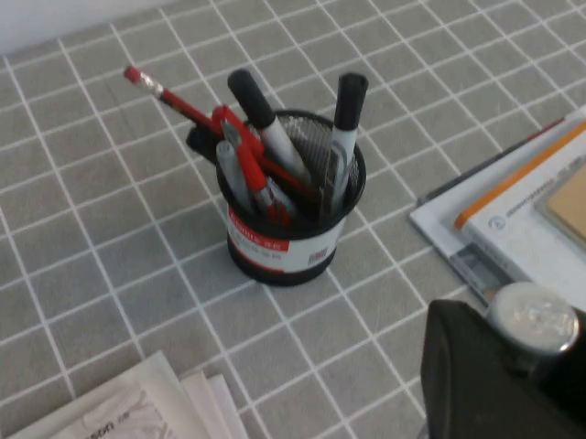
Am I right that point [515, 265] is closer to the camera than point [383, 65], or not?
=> yes
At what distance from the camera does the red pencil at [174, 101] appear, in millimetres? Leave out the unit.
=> 282
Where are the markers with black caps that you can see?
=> In the black mesh cup
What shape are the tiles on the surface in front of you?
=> Square
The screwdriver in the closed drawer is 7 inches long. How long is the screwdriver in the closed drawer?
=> 7 inches
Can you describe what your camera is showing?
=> A black mesh cup of pens, markers and a pencil stands on a grey tiled surface, with printed papers or books around it and part of a dark gripper in the lower right corner.
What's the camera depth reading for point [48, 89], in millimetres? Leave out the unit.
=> 468
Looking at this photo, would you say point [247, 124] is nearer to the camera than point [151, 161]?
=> yes
